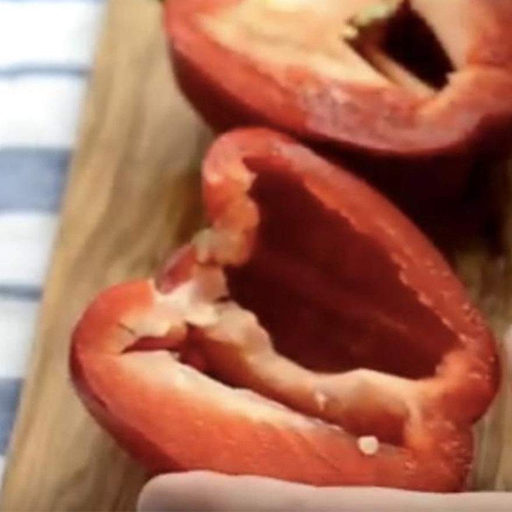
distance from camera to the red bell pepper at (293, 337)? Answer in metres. I'd say 0.60 m.
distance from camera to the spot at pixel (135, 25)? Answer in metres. I'd say 0.67 m.
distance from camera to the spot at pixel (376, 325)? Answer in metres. I'd say 0.59 m.
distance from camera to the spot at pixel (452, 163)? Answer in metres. I'd say 0.60 m.
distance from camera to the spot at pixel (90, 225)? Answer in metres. I'd say 0.63 m.
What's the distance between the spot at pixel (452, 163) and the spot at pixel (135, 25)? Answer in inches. roughly 4 in
